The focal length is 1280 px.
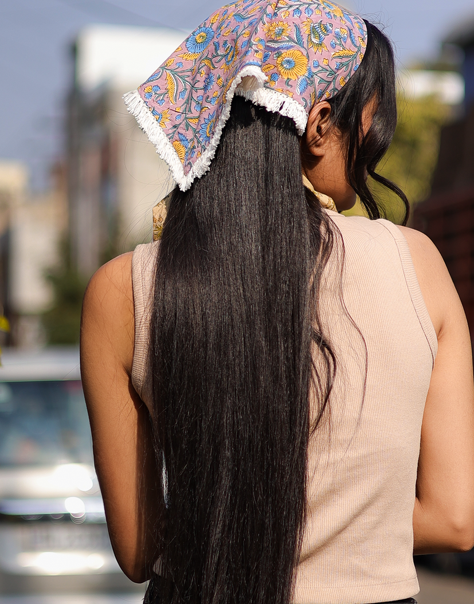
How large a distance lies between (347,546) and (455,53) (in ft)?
116

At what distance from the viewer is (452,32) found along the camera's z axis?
114 ft

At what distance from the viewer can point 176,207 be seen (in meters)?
1.77

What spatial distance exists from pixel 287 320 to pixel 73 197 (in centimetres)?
4065

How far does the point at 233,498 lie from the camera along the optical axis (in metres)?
1.68

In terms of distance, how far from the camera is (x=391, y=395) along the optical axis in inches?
66.9

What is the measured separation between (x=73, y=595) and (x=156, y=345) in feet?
13.2

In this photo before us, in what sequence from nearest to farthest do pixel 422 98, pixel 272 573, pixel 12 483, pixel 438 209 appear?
pixel 272 573 < pixel 12 483 < pixel 438 209 < pixel 422 98

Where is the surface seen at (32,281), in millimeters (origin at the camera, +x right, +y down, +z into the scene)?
(-9835, -1021, 61815)

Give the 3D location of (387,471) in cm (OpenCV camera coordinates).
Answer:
(20, 22, 170)

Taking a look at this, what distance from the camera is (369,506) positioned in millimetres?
1707

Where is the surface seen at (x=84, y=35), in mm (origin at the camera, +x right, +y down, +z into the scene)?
(-8165, -14259, 67661)

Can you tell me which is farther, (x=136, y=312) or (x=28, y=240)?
(x=28, y=240)

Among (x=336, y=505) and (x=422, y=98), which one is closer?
(x=336, y=505)

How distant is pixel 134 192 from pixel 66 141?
136 inches

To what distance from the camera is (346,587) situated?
66.7 inches

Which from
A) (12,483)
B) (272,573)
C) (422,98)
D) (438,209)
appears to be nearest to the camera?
(272,573)

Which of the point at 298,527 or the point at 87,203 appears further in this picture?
the point at 87,203

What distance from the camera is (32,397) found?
6.02 meters

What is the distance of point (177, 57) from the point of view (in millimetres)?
1846

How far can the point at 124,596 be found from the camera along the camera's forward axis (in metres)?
5.56

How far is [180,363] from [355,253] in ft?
0.91

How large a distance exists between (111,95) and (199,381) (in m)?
49.3
